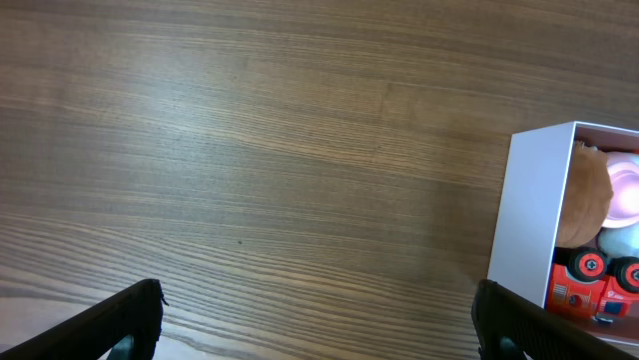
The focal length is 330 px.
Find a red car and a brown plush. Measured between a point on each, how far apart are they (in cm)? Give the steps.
Red car: pixel (593, 288), depth ≈ 31.9 cm
Brown plush: pixel (589, 185), depth ≈ 29.3 cm
Offset in the image plane ≈ 10.6 cm
Depth offset = 31.9 - 29.3 = 2.6 cm
Total distance = √(offset in the image plane² + depth offset²) = √(10.6² + 2.6²) = 10.9 cm
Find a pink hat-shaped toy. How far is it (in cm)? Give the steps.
Location: (622, 216)
Opposite edges: (621, 153), (621, 226)
Size in pixels = 226 - 153 = 73 px
Actual size ≈ 7.4 cm
Depth = focal length · actual size / size in pixels = 330 · 7.4 / 73 = 33.5 cm
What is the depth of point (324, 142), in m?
0.376
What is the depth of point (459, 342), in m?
0.378
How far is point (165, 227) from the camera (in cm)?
37.2
